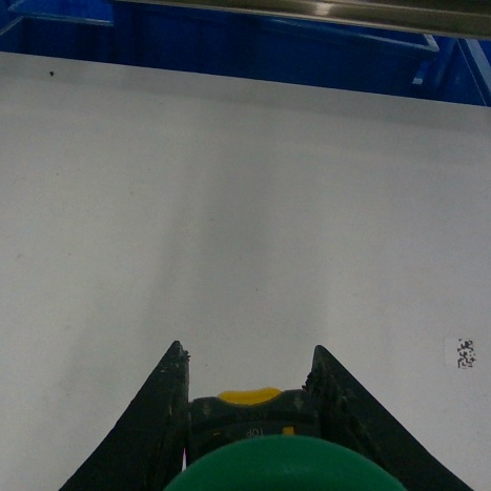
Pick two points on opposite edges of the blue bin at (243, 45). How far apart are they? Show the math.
True span ≈ 46.0 cm
Edge pixels: (116, 31), (419, 65)
Span in the image = √((419 − 116)² + (65 − 31)²) = 305 px
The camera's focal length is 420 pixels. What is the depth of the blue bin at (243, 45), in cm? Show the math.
Distance = focal length × true span / span in the image = 420 × 46.0 / 305 = 63.3 cm
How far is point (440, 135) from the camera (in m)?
0.350
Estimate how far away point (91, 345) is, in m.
0.244
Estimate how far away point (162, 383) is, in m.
0.080
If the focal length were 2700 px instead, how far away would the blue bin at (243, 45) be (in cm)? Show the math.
Distance = focal length × true span / span in the image = 2700 × 46.0 / 305 = 407.2 cm
